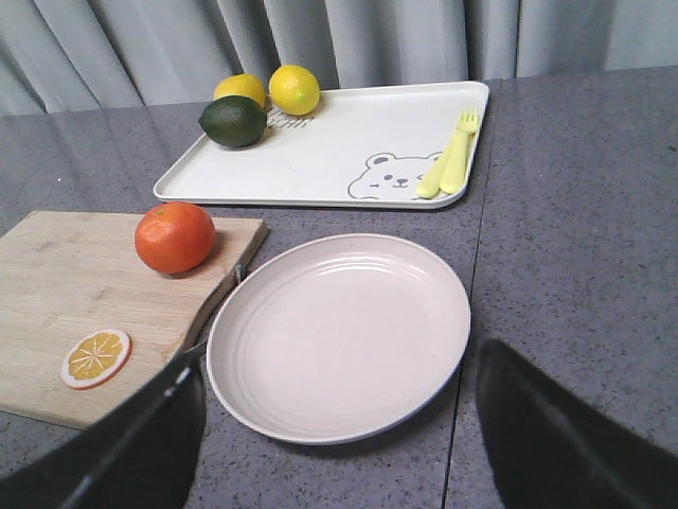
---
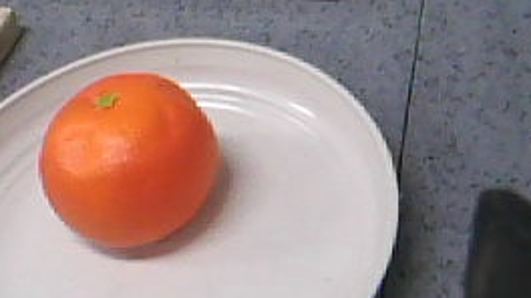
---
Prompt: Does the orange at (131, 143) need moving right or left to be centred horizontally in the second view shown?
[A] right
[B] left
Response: [A] right

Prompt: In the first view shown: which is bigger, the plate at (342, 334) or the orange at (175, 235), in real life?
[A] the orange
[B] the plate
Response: [B] the plate

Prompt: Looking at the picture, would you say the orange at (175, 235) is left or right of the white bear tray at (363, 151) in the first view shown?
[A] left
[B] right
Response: [A] left

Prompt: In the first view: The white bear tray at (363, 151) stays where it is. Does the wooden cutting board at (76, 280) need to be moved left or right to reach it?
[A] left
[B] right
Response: [B] right

